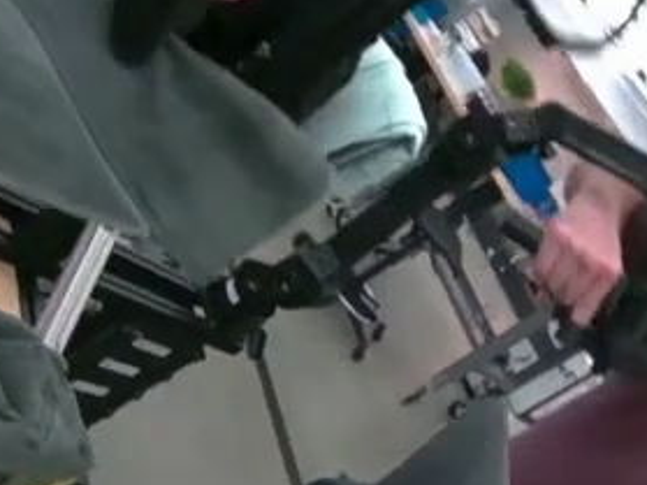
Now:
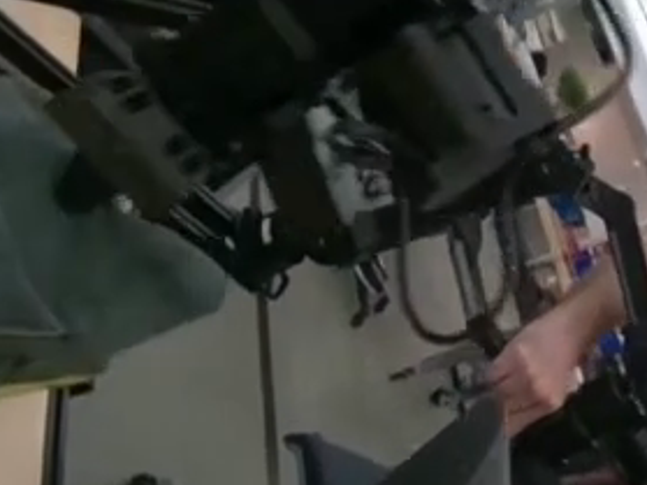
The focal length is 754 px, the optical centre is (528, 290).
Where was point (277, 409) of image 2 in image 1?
[297, 462]
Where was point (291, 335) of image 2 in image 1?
[295, 384]
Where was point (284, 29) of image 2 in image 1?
moved
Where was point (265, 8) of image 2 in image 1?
moved
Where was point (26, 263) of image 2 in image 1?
out of view
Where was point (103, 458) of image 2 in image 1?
out of view
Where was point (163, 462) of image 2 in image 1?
out of view
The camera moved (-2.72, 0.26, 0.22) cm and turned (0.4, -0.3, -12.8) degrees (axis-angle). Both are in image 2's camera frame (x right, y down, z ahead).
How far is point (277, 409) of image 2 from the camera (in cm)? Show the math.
In image 1: (297, 462)
Lens distortion: small
Without the rotation = (297, 462) rotated by (-0.4, 0.3, 12.8) degrees = (268, 412)
Parallax in x = 268 - 277 = -9 px, too small to triangulate
Depth by eye ~ 252.8 cm
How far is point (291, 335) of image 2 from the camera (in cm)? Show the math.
In image 1: (295, 384)
Lens distortion: small
Without the rotation = (295, 384) rotated by (-0.4, 0.3, 12.8) degrees = (284, 336)
Parallax in x = 284 - 291 = -7 px, too small to triangulate
Depth by eye ~ 283.2 cm
